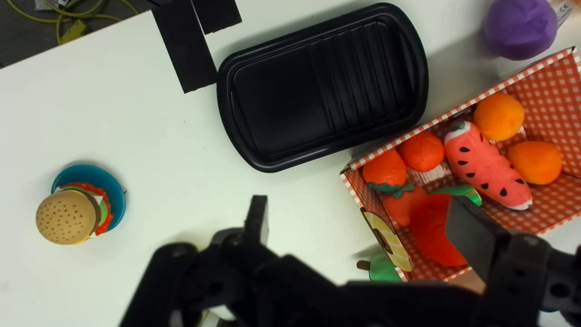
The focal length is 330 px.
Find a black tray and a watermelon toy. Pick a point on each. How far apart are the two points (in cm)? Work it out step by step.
Black tray: at (323, 89), depth ~ 43.5 cm
Watermelon toy: at (479, 164), depth ~ 40.6 cm
Offset in the image plane ~ 21.0 cm
Depth offset = 43.5 - 40.6 = 2.9 cm
Straight-line distance = sqrt(offset in the image plane**2 + depth offset**2) = sqrt(21.0**2 + 2.9**2) = 21.2 cm
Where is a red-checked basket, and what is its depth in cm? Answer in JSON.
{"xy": [545, 85], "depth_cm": 38.5}
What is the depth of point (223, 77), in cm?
40.4
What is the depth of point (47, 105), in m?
0.43
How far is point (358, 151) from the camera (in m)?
0.46
